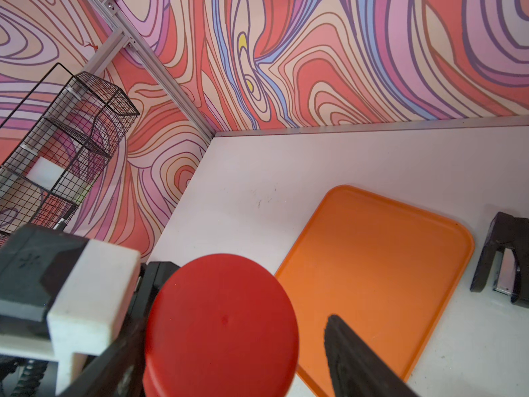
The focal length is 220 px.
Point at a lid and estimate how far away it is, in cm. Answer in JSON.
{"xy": [220, 329], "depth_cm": 8.5}
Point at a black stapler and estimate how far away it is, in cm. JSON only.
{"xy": [506, 258], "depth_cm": 27.7}
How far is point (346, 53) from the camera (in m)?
0.432
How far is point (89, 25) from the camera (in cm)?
56.7
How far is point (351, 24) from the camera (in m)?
0.391
